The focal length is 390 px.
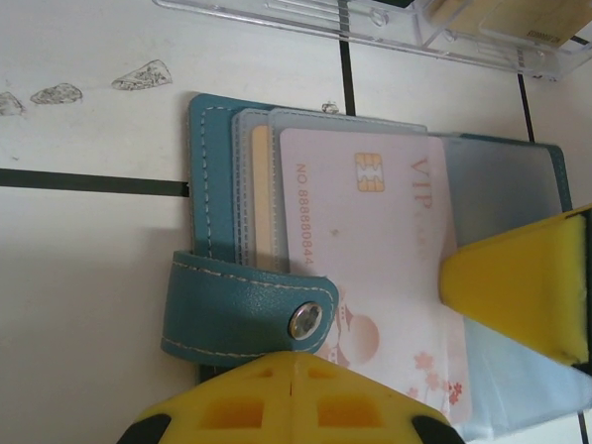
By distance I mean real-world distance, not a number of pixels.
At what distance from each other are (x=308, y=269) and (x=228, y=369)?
31 mm

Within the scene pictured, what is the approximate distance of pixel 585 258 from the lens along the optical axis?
0.09m

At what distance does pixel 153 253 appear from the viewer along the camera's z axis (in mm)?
93

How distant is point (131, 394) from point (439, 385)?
85mm

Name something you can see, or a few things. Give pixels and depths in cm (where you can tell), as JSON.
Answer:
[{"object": "pale pink chip card", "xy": [367, 237], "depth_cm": 11.1}, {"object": "round metal snap", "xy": [308, 319], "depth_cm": 9.0}, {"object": "strap", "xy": [234, 311], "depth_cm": 8.1}, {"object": "clear box", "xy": [297, 9]}, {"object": "tiled desk", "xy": [68, 286], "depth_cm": 8.3}]

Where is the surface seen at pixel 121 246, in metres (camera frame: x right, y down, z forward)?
(-0.041, 0.006, 0.090)

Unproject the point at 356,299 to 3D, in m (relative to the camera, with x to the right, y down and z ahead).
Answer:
(0.016, 0.021, 0.106)

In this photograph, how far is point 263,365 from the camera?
82 mm

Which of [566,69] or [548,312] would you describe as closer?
[548,312]

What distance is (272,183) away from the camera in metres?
0.10

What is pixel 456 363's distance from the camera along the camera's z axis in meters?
0.12

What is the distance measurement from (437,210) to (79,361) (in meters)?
0.11

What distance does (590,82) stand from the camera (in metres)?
0.21

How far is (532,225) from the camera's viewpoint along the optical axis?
0.10 m

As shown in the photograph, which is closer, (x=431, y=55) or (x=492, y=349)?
(x=492, y=349)

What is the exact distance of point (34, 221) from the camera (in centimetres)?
8.3

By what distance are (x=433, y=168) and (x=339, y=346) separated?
0.07 meters

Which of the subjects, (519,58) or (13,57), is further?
(519,58)
